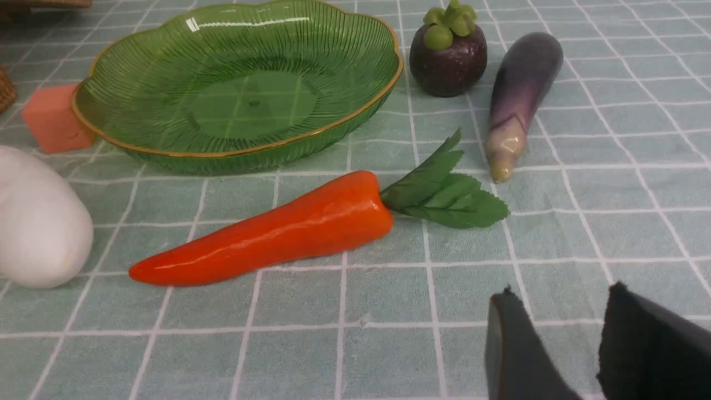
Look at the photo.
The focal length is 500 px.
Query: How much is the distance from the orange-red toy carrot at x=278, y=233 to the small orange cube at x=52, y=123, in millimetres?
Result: 220 millimetres
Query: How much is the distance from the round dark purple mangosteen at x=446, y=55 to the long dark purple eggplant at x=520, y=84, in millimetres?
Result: 62 millimetres
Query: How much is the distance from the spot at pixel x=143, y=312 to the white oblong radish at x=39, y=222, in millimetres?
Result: 69 millimetres
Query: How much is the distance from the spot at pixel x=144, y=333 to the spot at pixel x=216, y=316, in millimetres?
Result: 37 millimetres
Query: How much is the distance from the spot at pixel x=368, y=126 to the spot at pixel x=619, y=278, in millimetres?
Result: 206 millimetres
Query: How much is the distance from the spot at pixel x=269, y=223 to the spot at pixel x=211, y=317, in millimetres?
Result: 57 millimetres
